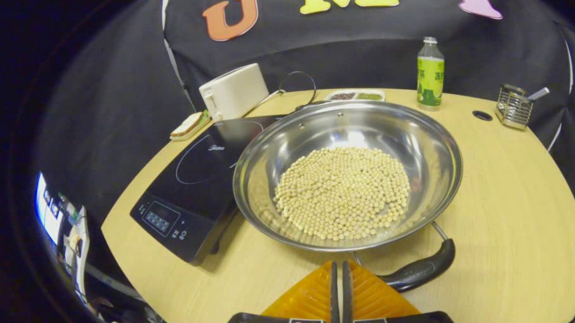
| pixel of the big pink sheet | Not in the image |
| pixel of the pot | (348, 173) |
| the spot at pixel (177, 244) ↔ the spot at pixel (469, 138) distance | 51.7 centimetres |
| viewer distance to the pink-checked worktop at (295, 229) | No pink-checked worktop in view |
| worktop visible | Yes |
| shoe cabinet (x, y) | No shoe cabinet in view |
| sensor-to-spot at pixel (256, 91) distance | 66.1 centimetres |
